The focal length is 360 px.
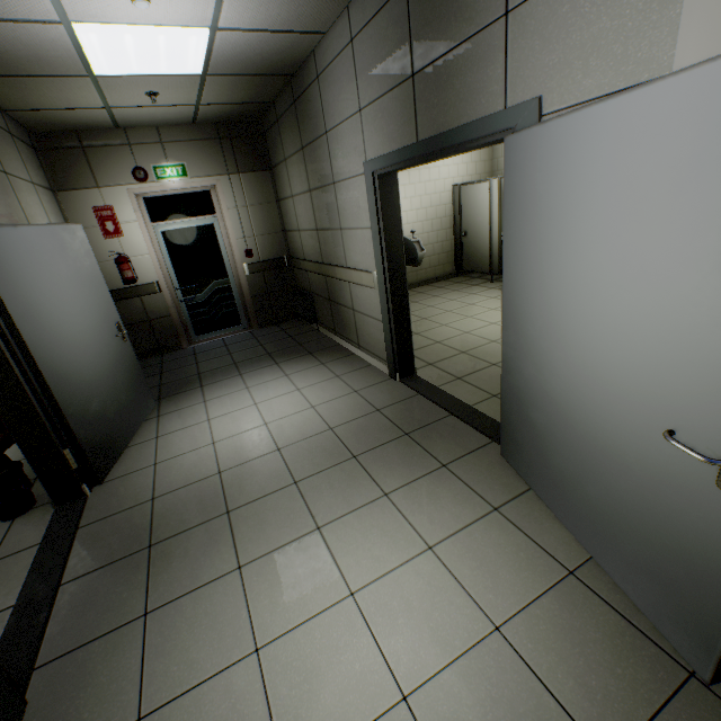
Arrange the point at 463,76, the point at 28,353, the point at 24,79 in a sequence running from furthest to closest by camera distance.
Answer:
the point at 24,79 → the point at 28,353 → the point at 463,76

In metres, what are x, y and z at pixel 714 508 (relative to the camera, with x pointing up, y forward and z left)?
(-0.48, 1.18, -1.16)

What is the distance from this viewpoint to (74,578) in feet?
7.25

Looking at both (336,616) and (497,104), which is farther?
(497,104)

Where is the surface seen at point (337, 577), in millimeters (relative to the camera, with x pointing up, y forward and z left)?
(-1188, 1975, 126)

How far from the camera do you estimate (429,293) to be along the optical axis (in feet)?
24.3

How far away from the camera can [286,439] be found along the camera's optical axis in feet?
10.7

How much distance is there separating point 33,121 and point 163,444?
13.8 ft

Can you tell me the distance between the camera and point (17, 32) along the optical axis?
8.36 feet

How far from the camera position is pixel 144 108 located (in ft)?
14.5

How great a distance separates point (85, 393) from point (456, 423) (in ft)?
10.4

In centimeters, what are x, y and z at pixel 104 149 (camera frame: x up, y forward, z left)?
(297, 506, 360)

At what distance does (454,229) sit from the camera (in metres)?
7.97

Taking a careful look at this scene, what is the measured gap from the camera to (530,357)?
2027 millimetres

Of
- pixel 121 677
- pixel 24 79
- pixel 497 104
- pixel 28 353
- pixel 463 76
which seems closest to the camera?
pixel 121 677

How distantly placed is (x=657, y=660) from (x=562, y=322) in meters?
1.43

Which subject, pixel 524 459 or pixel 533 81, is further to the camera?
pixel 524 459

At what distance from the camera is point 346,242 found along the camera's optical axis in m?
4.20

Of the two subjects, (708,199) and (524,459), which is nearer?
(708,199)

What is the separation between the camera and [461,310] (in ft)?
19.9

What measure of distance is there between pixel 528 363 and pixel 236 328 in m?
5.75

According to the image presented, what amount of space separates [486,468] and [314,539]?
50.3 inches

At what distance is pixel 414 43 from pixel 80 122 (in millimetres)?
4552
